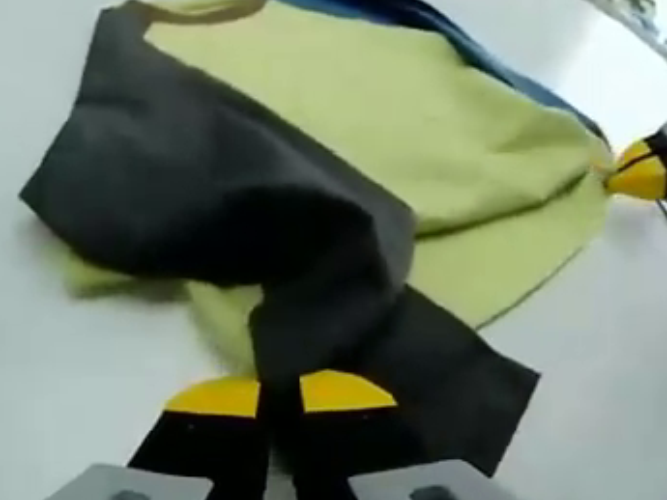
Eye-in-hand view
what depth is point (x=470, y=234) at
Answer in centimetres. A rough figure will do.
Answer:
21 centimetres
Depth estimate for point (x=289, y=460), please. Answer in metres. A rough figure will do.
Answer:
0.12 metres
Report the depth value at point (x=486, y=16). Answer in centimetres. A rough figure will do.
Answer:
50 centimetres
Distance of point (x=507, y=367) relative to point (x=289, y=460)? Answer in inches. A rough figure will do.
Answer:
3 inches
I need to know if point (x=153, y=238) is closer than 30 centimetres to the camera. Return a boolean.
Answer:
True
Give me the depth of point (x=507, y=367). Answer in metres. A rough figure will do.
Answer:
0.15 metres
